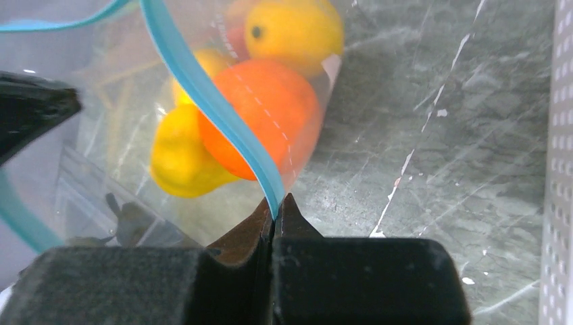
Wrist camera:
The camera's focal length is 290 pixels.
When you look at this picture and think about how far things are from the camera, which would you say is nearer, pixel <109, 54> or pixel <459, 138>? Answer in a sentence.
Looking at pixel <109, 54> and pixel <459, 138>, what sits nearer the lens is pixel <459, 138>.

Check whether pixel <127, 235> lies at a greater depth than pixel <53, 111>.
Yes.

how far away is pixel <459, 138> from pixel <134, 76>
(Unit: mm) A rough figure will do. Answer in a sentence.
The 3D distance between pixel <134, 76> and pixel <459, 138> comes to 421 millimetres.

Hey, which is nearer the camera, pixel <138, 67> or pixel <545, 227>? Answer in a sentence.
Between pixel <138, 67> and pixel <545, 227>, the lens is nearest to pixel <545, 227>.

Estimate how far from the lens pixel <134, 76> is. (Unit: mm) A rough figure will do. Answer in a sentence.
The depth of pixel <134, 76> is 421 millimetres.

